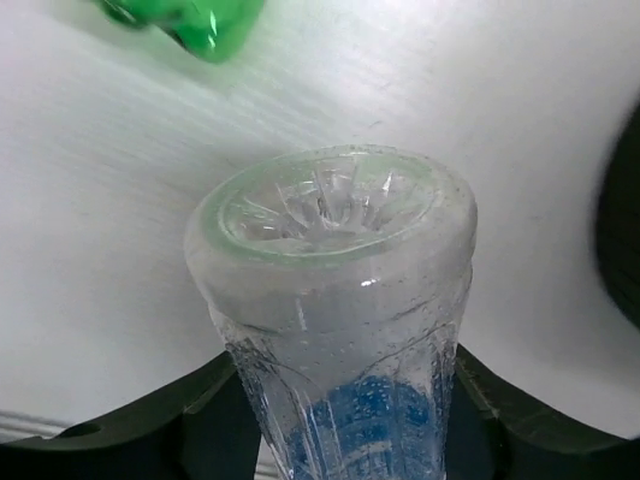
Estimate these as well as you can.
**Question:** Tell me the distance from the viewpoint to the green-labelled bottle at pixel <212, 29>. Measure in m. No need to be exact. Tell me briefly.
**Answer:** Roughly 0.13 m from the viewpoint.

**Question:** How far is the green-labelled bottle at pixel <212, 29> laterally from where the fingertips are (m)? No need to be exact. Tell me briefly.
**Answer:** About 0.04 m left.

